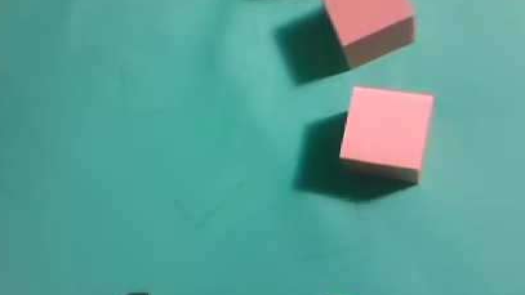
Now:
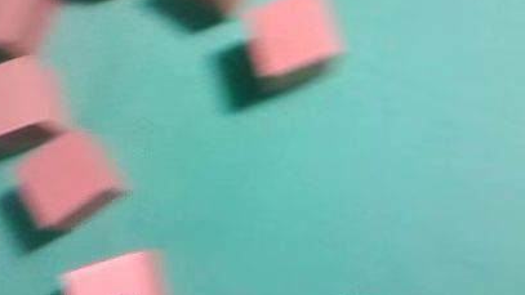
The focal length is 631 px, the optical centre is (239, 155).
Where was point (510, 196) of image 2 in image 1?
out of view
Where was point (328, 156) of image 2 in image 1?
out of view
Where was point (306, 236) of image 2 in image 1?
out of view
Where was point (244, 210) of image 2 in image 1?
out of view
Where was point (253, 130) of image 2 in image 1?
out of view
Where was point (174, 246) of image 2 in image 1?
[451, 102]
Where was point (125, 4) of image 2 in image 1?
out of view
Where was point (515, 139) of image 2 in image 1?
out of view
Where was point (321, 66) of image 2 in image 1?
out of view
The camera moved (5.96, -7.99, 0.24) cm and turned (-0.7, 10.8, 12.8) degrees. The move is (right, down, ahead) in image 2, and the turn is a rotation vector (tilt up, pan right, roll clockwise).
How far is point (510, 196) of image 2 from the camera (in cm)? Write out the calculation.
Match in image 1: out of view, so can't triangulate
Depth ≈ 26.5 cm
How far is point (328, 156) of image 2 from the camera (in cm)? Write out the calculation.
Match in image 1: out of view, so can't triangulate
Depth ≈ 27.6 cm
